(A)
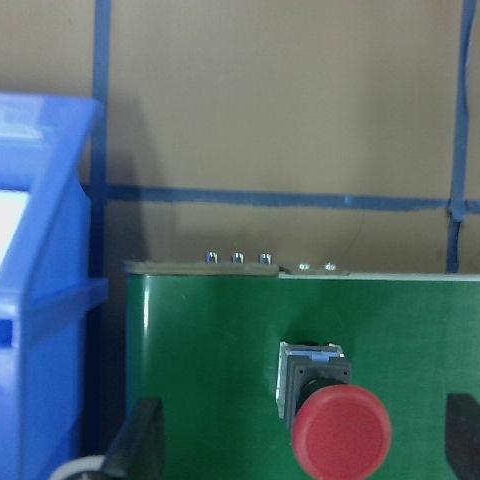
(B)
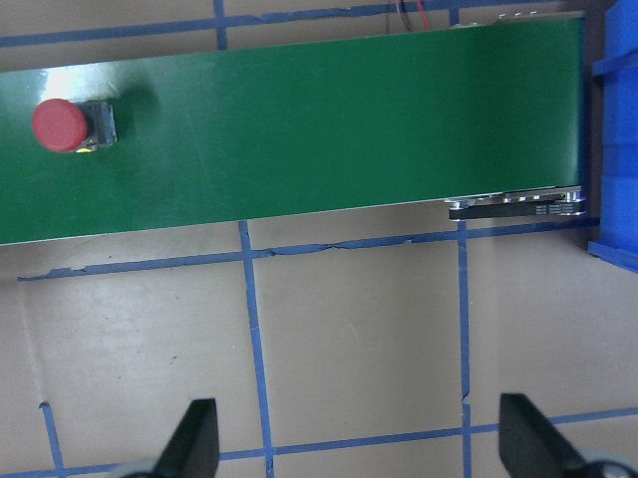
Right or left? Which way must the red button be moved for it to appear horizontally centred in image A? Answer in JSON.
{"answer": "left"}
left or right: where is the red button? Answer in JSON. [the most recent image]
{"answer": "left"}
